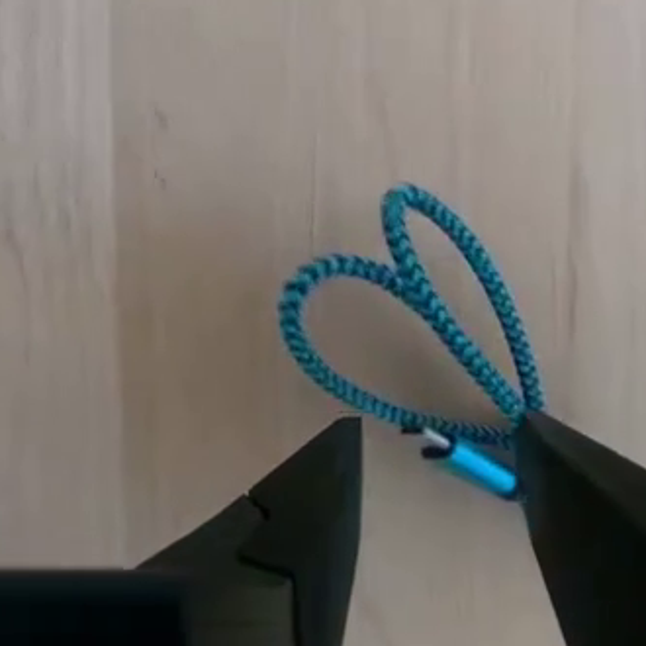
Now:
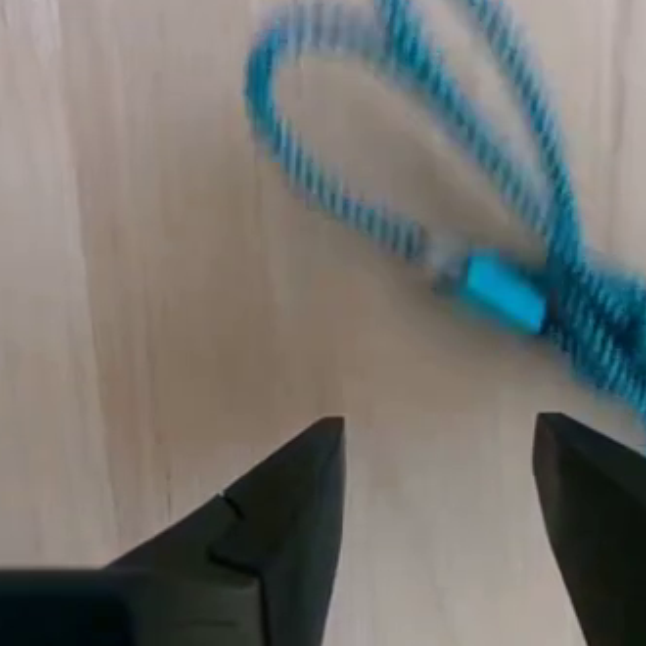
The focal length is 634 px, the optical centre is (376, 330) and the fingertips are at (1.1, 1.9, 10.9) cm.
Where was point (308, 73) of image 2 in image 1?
[330, 300]
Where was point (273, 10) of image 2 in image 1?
[293, 243]
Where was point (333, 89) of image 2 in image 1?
[349, 310]
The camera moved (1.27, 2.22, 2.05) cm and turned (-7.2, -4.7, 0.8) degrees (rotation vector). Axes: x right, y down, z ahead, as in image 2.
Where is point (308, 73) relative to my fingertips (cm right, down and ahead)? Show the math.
In image 1: (330, 300)
Lens distortion: small
Without the rotation = (330, 300) rotated by (7.2, 4.7, -0.8) degrees = (381, 220)
Disparity in y = 220 - 73 = 147 px
Pixels from centre = 220 - 330 = -110 px
Depth = (focal length · move down - pixels from centre · move ahead) / disparity = (634 · 2.22 - (-110) · 2.05) / 147 = (1407.48 - (-225.5)) / 147 = 1632.98 / 147 = 11.1 cm
Right of the camera = (x - centre x) · depth / focal length = (308 - 376) · 11.1 / 634 = -1.2 cm
Down from the camera = (y - centre y) · depth / focal length = (73 - 330) · 11.1 / 634 = -4.5 cm
From the fingertips = (right, down, depth) - fingertips = (-1.2, -4.5, 11.1) - (1.1, 1.9, 10.9) = (-2.3, -6.4, 0.2) cm
Would closing now pinch that exact spot? no
